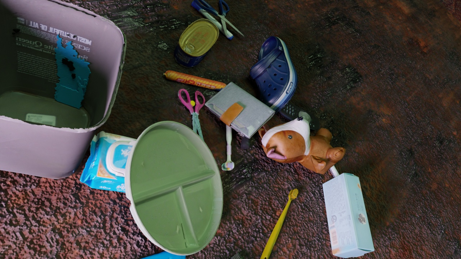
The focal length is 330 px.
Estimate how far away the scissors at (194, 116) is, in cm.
73.0
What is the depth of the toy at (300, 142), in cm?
75.7
